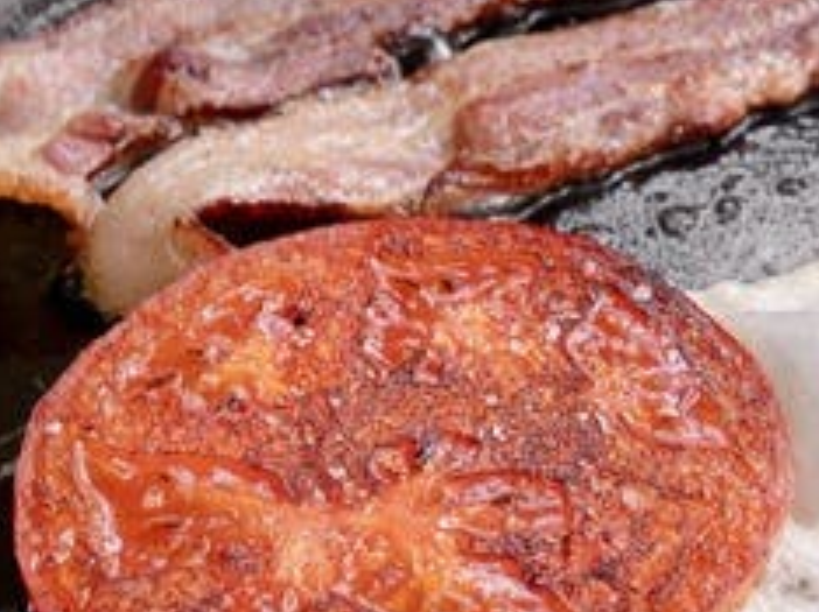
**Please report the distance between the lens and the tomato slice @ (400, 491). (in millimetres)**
424

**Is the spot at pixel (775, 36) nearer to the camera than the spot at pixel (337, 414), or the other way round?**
spot at pixel (337, 414)

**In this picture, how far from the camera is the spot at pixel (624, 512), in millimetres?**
426

